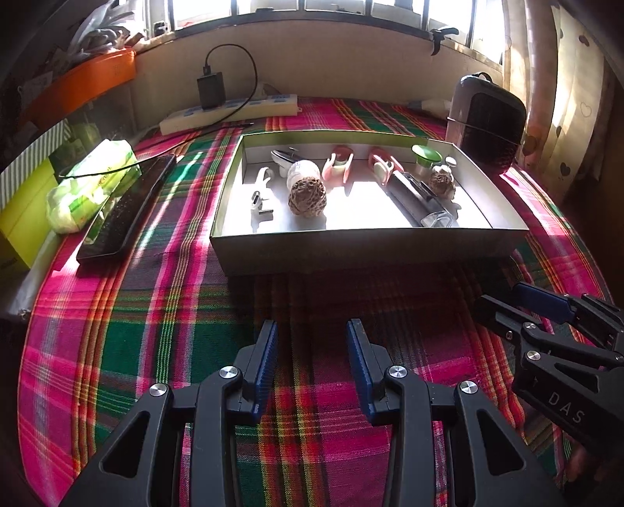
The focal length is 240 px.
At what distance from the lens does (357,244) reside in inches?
5.26

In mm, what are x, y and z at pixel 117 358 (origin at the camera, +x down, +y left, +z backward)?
(61, 127, -109)

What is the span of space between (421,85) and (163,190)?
581 mm

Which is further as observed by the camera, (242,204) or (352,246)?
(242,204)

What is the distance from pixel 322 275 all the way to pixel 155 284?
4.65 inches

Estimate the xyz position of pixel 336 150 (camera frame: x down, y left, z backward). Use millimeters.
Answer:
(-114, -25, -219)

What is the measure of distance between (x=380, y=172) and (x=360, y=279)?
12.0 centimetres

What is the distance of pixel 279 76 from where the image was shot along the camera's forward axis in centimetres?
39.2

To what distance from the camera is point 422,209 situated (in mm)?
170

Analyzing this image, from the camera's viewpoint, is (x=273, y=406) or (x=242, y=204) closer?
(x=273, y=406)

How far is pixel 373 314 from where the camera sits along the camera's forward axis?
0.136 metres

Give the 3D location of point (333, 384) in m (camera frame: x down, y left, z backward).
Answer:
(0.061, -0.011, -0.112)

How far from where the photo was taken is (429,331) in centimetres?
12.9

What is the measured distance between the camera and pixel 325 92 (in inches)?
17.07

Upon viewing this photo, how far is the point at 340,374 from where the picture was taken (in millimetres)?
115

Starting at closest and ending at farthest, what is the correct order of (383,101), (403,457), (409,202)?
(403,457), (409,202), (383,101)

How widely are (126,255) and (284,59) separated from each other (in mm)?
477

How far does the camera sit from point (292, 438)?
94mm

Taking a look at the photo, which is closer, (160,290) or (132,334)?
(132,334)

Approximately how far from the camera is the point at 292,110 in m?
0.339

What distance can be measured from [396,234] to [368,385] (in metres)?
0.087

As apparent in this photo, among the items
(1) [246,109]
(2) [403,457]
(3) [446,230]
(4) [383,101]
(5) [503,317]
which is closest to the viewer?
(2) [403,457]

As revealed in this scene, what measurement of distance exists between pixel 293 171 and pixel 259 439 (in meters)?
0.186
